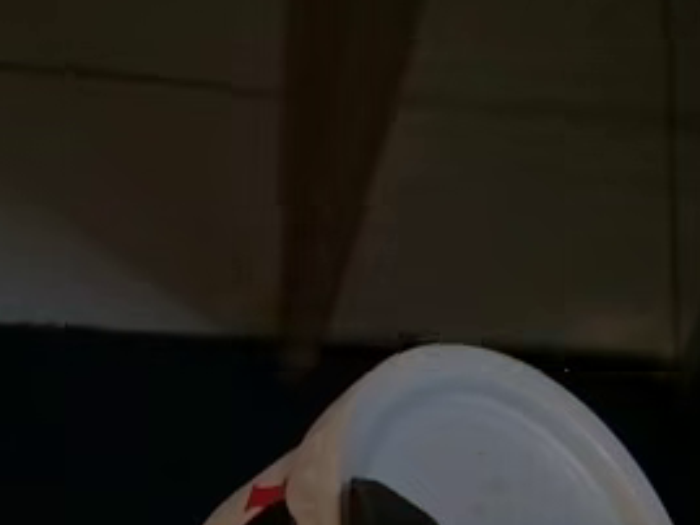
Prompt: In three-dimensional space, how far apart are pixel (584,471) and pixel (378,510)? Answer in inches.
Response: 2.4 in.

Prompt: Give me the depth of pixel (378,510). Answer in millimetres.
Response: 96 mm.

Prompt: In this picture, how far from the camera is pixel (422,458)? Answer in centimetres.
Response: 13.7 cm.

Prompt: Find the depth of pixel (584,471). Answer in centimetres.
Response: 15.1 cm.

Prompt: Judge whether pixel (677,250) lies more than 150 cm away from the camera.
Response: No.

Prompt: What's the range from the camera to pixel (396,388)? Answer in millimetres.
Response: 135 mm.

